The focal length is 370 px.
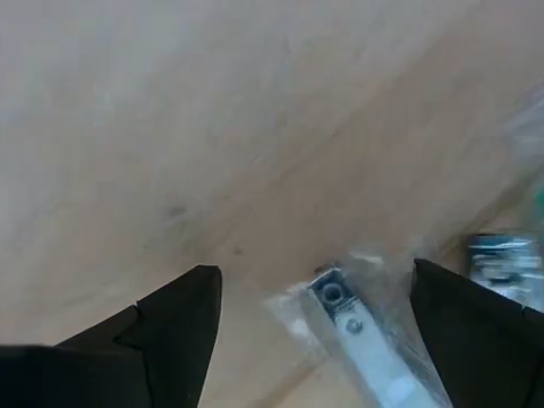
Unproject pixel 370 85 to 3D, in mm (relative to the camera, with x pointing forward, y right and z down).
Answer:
(102, 27, -33)

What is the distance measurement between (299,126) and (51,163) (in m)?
0.075

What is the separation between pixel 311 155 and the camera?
0.351 feet

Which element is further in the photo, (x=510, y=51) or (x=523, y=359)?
(x=510, y=51)

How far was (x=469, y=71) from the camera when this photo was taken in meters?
0.100

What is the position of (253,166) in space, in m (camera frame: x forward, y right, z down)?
(0.108, -0.005, -0.011)

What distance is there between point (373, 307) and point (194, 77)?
8.8cm

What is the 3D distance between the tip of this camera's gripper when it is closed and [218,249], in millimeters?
30

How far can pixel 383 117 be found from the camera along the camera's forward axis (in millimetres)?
104

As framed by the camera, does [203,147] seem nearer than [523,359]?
No

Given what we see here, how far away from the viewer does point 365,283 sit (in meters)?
0.115

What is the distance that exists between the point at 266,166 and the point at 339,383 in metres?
0.078

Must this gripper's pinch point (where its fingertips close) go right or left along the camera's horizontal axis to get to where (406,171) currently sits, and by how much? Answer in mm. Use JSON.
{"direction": "right", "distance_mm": 27}

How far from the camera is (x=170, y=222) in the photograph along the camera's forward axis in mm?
113

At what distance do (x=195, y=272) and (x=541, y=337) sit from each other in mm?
74

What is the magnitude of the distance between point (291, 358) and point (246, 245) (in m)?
0.042

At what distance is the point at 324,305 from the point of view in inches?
4.57

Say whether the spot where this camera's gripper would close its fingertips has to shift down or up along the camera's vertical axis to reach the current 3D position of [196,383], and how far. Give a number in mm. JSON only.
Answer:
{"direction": "down", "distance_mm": 21}

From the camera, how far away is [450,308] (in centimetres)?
8.3

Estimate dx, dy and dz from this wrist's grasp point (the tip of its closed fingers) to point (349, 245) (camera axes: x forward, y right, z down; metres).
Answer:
(0.003, 0.011, -0.007)

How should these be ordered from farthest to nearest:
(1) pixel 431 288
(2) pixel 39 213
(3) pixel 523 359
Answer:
(2) pixel 39 213
(1) pixel 431 288
(3) pixel 523 359

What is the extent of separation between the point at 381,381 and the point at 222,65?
0.364 feet

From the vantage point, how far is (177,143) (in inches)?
4.25

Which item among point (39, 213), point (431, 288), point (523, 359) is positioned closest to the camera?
point (523, 359)

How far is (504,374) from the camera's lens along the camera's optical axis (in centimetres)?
6.6

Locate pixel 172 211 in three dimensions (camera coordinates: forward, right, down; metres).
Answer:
(0.112, -0.030, 0.002)

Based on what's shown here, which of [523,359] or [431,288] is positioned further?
[431,288]
